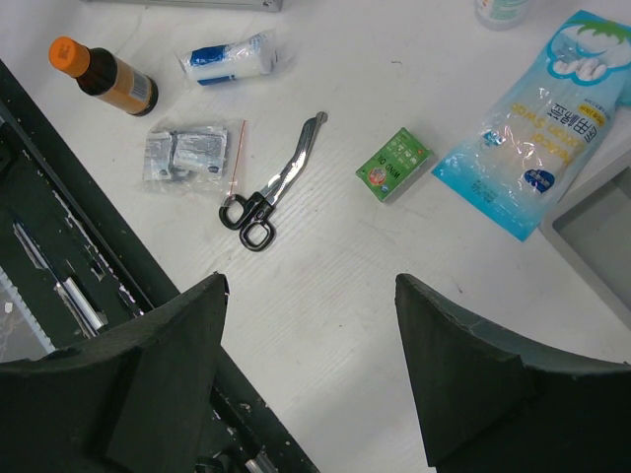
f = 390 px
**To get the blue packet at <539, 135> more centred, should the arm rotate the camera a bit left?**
no

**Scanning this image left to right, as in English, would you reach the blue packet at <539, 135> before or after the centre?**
after

